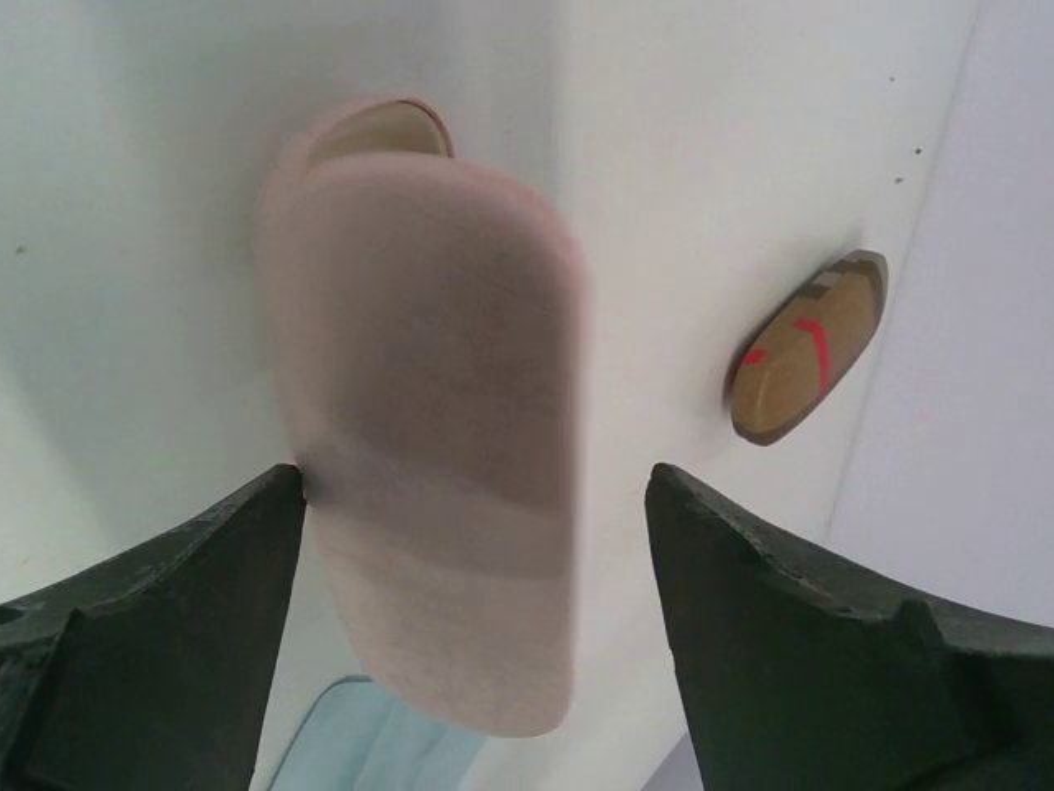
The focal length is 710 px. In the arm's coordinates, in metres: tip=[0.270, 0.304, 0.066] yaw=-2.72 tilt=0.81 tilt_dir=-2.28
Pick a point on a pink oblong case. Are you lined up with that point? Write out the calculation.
Pink oblong case: at (417, 254)
Going straight down, the gripper lands at: (475, 477)
Gap right in the picture ≈ -0.012 m
Gap up in the picture ≈ 0.054 m
Picture right, in the arm's axes = (cos(yaw), sin(yaw)) = (cos(-2.72), sin(-2.72)) = (-0.912, -0.409)
Picture up, in the arm's axes = (-sin(yaw), cos(yaw)) = (0.409, -0.912)
Move = gap right × picture right + gap up × picture up = -0.012 × (-0.912, -0.409) + 0.054 × (0.409, -0.912) = (0.033, -0.044) m
Target = tip + move = (0.270, 0.304) + (0.033, -0.044) = (0.303, 0.260) m
Distance to move = √(0.033² + (-0.044)²) = 0.055 m
Lined up (within 0.02 m)? 0.055 ≥ 0.02, so no
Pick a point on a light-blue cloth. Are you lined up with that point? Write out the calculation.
Light-blue cloth: at (368, 745)
Going straight down, the gripper lands at: (475, 477)
Gap right in the picture ≈ -0.003 m
Gap up in the picture ≈ -0.168 m
Picture right, in the arm's axes = (cos(yaw), sin(yaw)) = (cos(-2.72), sin(-2.72)) = (-0.912, -0.409)
Picture up, in the arm's axes = (-sin(yaw), cos(yaw)) = (0.409, -0.912)
Move = gap right × picture right + gap up × picture up = -0.003 × (-0.912, -0.409) + (-0.168) × (0.409, -0.912) = (-0.066, 0.154) m
Target = tip + move = (0.270, 0.304) + (-0.066, 0.154) = (0.204, 0.458) m
Distance to move = √((-0.066)² + 0.154²) = 0.168 m
Lined up (within 0.02 m)? 0.168 ≥ 0.02, so no
